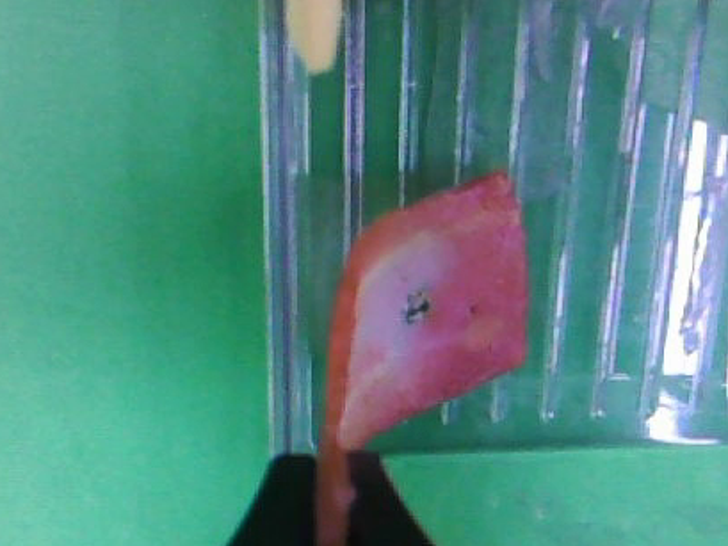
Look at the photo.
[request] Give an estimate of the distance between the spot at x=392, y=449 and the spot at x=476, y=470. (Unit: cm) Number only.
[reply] 2.0
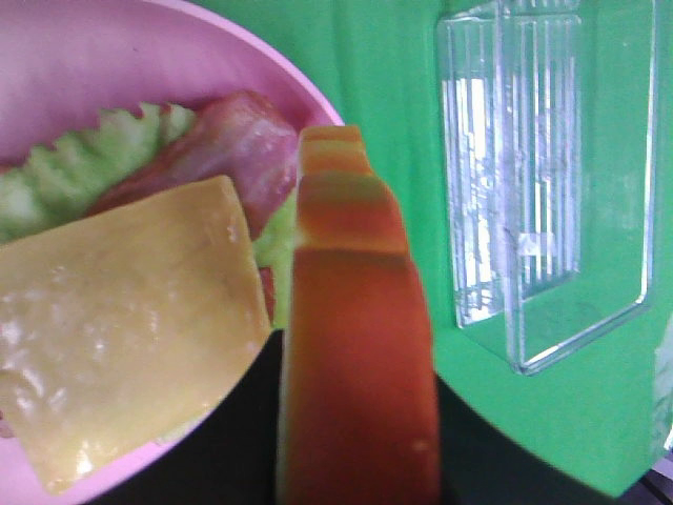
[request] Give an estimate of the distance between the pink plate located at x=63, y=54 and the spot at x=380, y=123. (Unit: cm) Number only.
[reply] 14.0
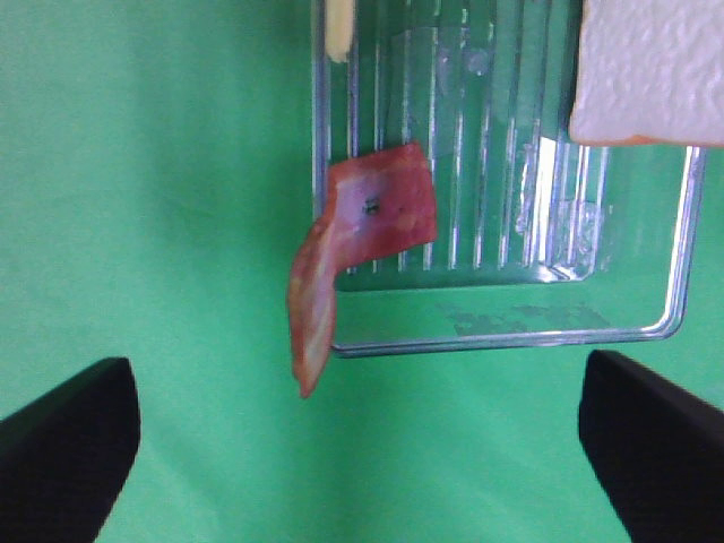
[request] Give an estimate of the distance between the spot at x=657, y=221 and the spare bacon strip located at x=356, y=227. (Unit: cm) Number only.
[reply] 13.7
